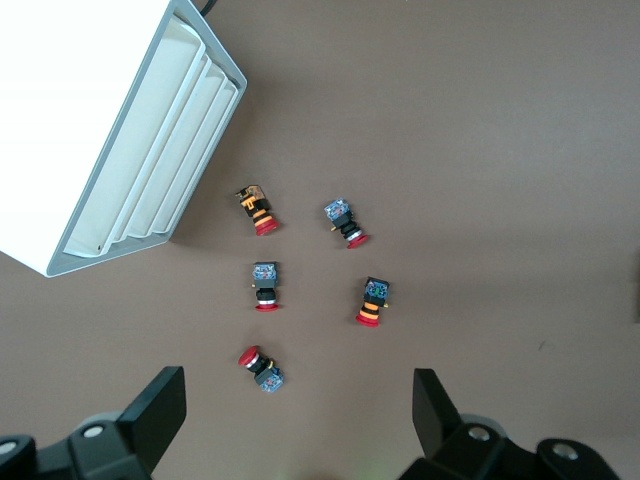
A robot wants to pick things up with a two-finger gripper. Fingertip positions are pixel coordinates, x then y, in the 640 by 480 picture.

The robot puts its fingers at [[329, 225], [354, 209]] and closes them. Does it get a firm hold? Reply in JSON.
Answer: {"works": true}

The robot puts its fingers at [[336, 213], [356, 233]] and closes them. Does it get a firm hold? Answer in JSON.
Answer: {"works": false, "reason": "too_narrow"}

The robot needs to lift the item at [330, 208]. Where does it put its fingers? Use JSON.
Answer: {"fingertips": [[331, 232], [360, 214]]}

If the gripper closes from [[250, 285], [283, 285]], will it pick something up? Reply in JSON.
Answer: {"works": true}

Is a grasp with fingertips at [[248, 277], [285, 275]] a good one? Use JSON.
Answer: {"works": true}

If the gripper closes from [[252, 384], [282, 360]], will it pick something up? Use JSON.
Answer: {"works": true}

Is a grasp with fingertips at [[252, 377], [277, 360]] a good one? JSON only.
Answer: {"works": true}

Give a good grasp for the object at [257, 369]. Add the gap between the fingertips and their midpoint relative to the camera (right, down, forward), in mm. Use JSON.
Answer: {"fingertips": [[252, 379], [273, 356]], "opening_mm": 56, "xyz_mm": [-102, 209, 655]}

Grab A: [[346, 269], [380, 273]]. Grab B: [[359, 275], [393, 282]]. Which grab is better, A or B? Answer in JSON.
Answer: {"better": "B", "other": "slips"}

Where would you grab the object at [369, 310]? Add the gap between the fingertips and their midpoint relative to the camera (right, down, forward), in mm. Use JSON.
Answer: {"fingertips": [[355, 296], [389, 304]], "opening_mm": 57, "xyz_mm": [81, 92, 638]}

